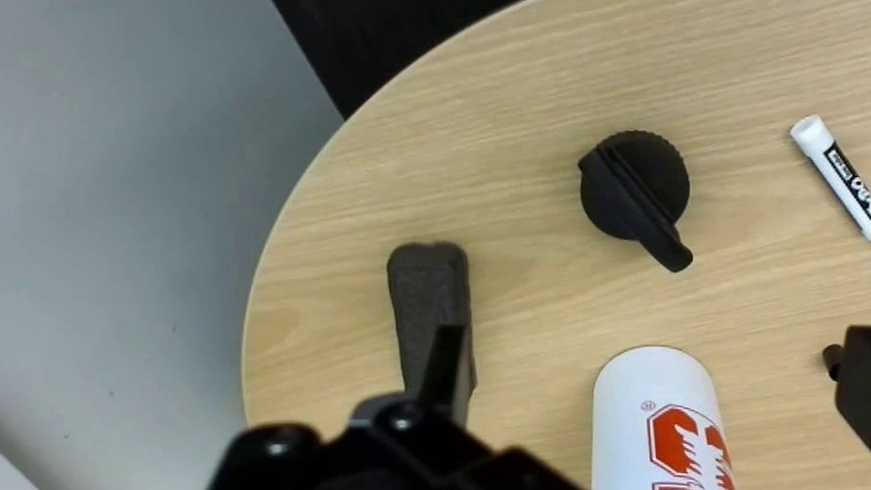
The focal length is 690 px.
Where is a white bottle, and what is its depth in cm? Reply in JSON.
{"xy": [660, 453], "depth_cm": 41.6}
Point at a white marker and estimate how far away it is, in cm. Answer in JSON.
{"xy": [811, 133], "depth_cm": 41.1}
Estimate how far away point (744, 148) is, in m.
0.433
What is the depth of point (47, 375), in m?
0.510
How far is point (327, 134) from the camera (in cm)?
107.2
